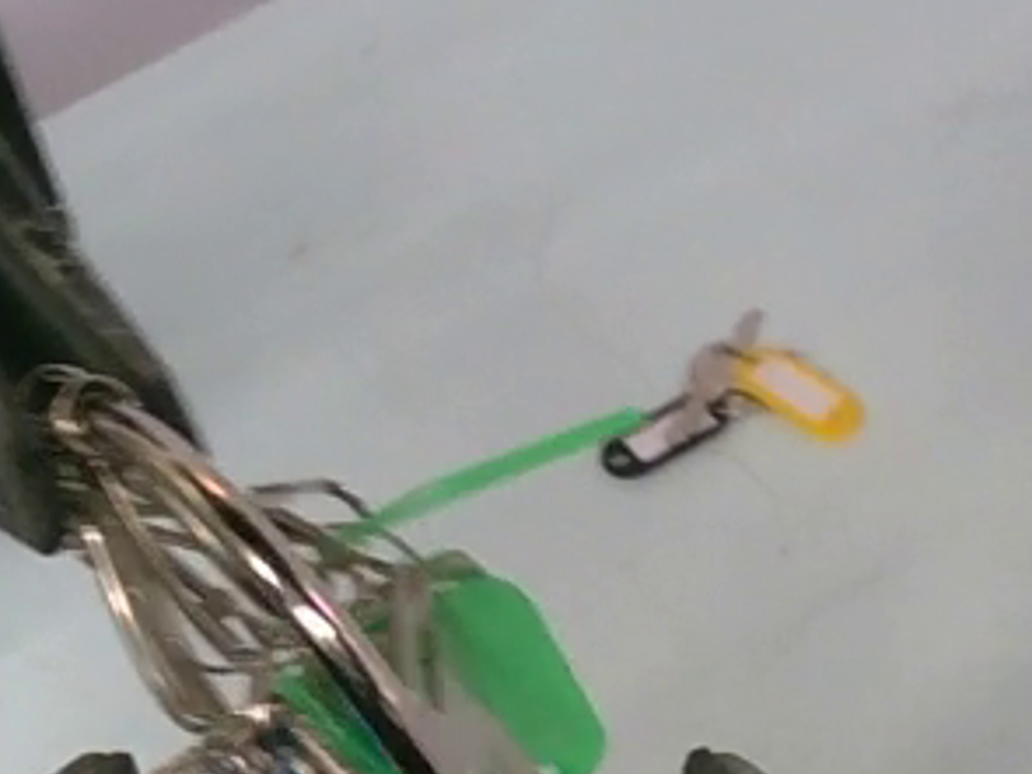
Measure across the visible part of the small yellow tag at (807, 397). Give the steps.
Real size ~ 4.8 cm
Endpoints: (742, 356), (858, 429)
Size in the image = sqrt((858 - 742)**2 + (429 - 356)**2) = 137 px
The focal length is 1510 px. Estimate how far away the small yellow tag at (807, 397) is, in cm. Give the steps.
Depth = focal length * real size / size in the image = 1510 * 4.8 / 137 = 52.9 cm
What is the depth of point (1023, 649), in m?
0.454
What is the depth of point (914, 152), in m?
0.579
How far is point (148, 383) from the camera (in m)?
0.153
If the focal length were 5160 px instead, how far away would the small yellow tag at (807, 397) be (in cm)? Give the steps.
Depth = focal length * real size / size in the image = 5160 * 4.8 / 137 = 180.8 cm
